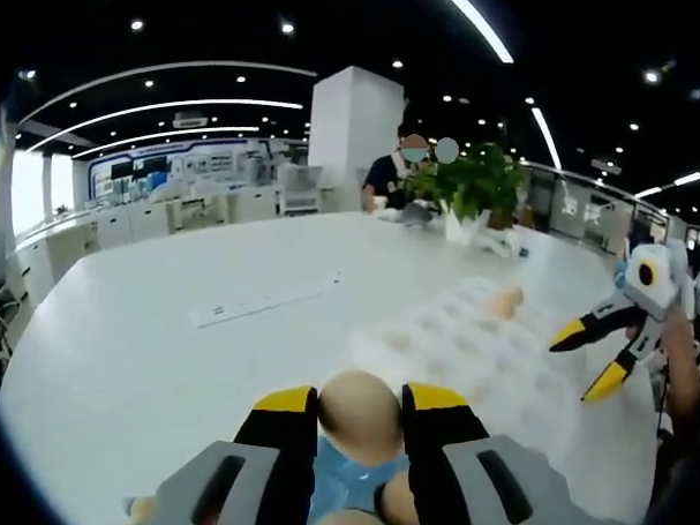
Measured from the camera, the farther of pixel x=549, y=207 and the egg tray @ x=483, y=359 is pixel x=549, y=207.
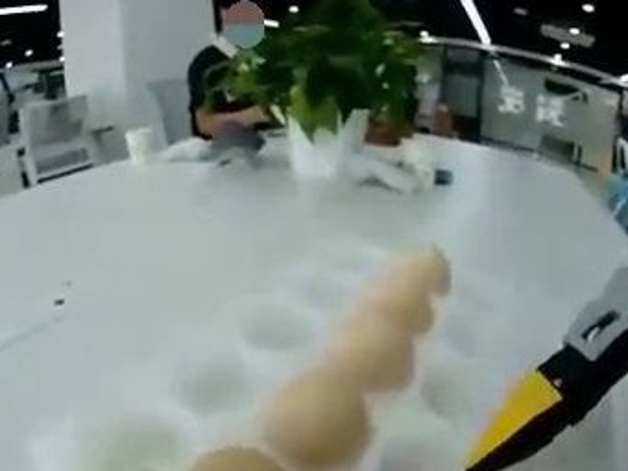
Measured from the camera, the farther of pixel x=401, y=355 and the potted plant @ x=333, y=56 is the potted plant @ x=333, y=56.
